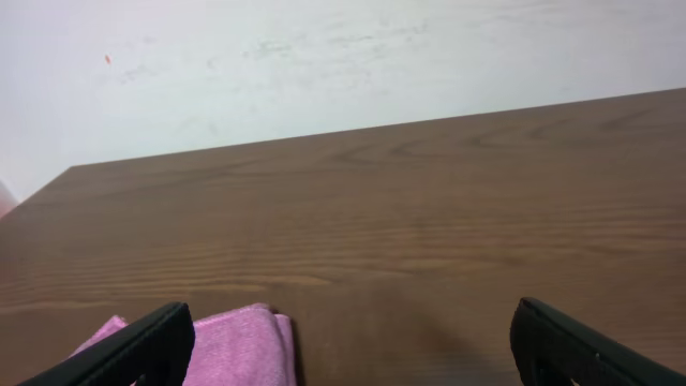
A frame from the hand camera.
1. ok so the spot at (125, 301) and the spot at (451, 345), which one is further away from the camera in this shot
the spot at (125, 301)
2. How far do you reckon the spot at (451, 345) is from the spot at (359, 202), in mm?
around 210 millimeters
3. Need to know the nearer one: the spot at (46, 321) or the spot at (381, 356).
the spot at (381, 356)
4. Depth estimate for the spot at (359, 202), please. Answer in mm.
around 431 millimeters
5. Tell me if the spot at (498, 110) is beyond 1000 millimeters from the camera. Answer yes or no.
no
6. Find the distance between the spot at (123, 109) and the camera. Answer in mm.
around 631 millimeters
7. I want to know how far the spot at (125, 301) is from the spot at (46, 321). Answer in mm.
around 75 millimeters
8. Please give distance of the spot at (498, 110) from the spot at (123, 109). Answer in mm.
around 683 millimeters
